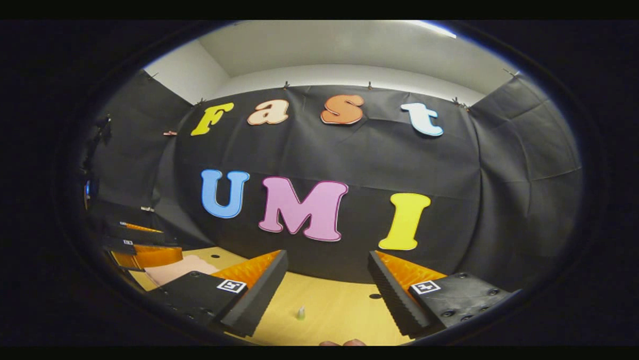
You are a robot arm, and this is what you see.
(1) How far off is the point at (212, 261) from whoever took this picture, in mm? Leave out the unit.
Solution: 624
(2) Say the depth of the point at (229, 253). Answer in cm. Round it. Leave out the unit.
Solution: 76
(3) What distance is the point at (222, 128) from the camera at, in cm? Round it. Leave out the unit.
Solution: 74
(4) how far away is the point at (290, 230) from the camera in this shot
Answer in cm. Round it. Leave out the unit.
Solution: 66
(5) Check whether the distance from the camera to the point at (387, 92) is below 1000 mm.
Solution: yep
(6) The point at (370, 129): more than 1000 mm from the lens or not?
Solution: nope
